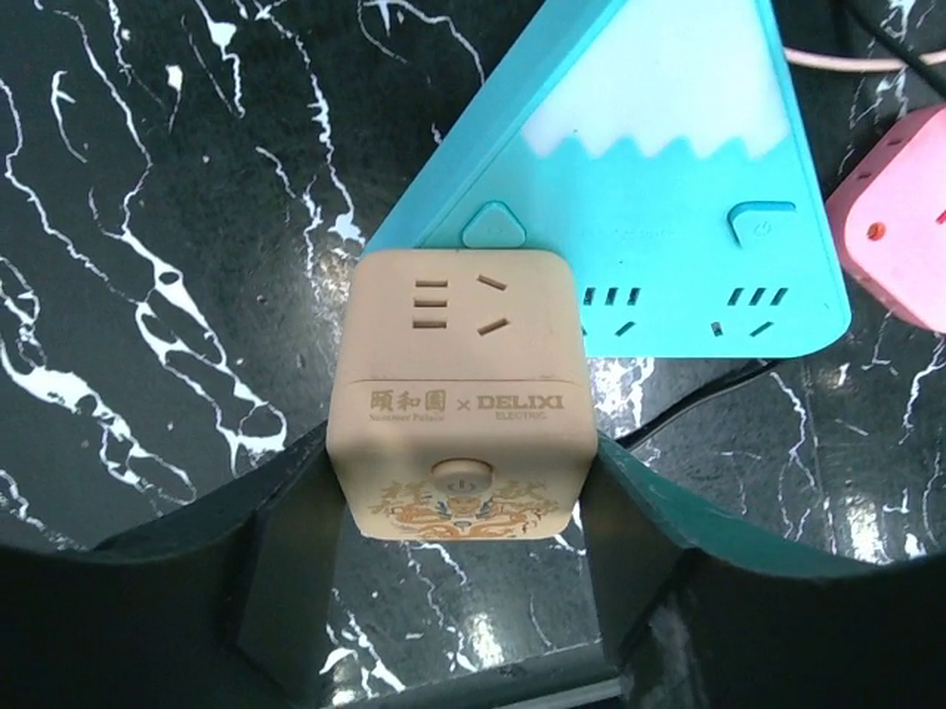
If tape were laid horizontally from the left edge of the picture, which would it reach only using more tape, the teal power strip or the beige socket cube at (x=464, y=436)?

the teal power strip

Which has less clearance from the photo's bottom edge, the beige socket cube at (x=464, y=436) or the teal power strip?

the beige socket cube

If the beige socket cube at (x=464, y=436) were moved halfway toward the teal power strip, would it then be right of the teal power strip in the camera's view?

no

